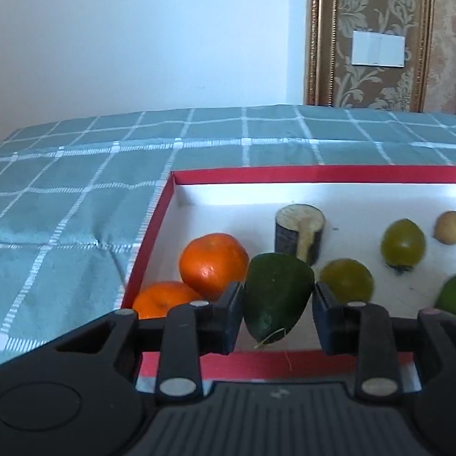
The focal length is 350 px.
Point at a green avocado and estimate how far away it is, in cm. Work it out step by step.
Pixel: (279, 282)
Endpoints: (263, 344), (286, 254)
Size in pixels = √((286 − 263)² + (344 − 254)²) = 93 px
True size ≈ 4.0 cm
Distance = focal length × true size ÷ size in pixels = 350 × 4.0 ÷ 93 = 15.1 cm
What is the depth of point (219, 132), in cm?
47.3
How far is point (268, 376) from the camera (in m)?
0.16
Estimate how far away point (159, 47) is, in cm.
69.7
